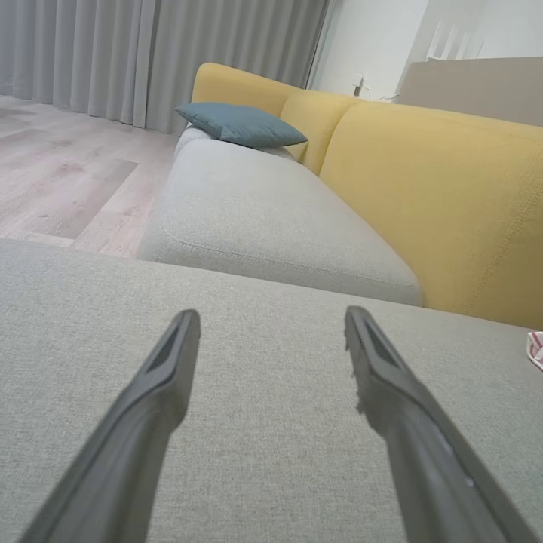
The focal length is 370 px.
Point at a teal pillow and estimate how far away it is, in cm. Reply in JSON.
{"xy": [241, 125], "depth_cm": 161.0}
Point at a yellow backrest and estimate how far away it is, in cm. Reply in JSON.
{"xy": [502, 202], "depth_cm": 65.6}
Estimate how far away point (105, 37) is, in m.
3.020
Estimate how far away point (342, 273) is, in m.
0.681
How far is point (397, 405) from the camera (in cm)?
7.3
